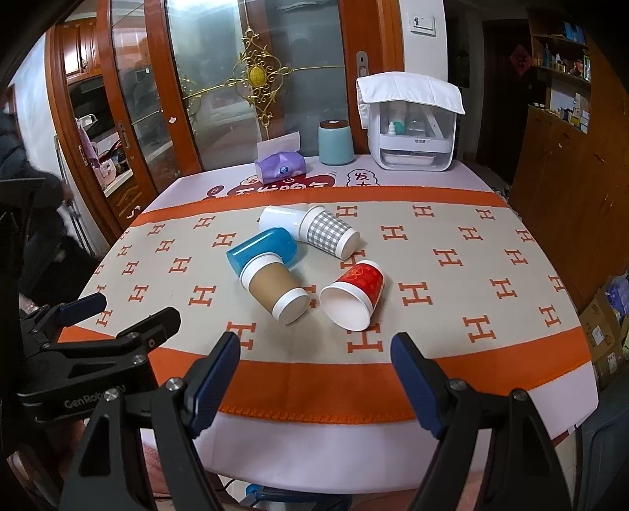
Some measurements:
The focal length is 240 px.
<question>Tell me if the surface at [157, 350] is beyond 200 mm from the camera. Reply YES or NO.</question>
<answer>YES</answer>
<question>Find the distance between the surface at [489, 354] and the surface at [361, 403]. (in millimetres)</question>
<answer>About 189 mm.</answer>
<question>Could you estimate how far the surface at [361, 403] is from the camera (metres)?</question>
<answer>Around 0.240 m.</answer>
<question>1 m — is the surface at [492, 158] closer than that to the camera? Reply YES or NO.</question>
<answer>NO</answer>
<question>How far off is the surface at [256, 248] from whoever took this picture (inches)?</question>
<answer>Depth: 14.4 in.</answer>
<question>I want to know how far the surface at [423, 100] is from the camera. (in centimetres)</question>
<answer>Roughly 46.1 cm from the viewpoint.</answer>
